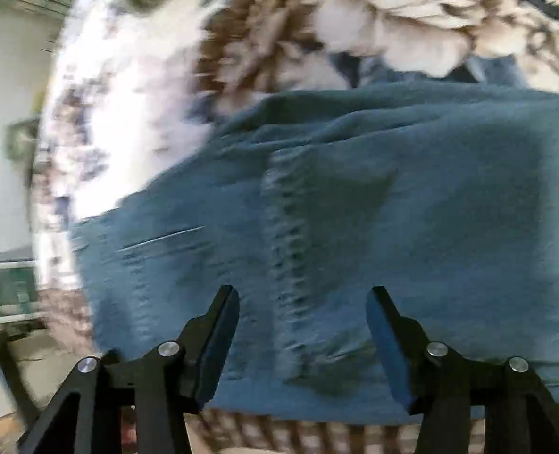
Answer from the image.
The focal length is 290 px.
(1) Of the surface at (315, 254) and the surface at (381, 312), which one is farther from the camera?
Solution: The surface at (315, 254)
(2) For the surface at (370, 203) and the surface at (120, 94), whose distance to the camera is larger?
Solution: The surface at (120, 94)
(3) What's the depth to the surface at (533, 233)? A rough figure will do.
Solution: 0.11 meters
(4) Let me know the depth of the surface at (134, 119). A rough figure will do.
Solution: 0.25 meters
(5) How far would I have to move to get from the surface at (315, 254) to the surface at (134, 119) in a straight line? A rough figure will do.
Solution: 0.23 meters
